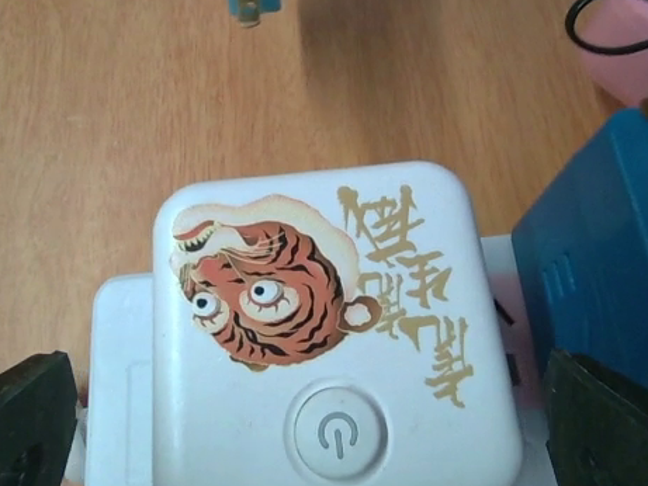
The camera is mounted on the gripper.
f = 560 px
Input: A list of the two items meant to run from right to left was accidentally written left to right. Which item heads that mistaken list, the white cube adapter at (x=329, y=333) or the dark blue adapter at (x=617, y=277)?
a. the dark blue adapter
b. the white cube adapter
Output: b
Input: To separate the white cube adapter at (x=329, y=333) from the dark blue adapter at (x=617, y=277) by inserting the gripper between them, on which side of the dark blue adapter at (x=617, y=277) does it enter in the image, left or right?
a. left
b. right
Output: a
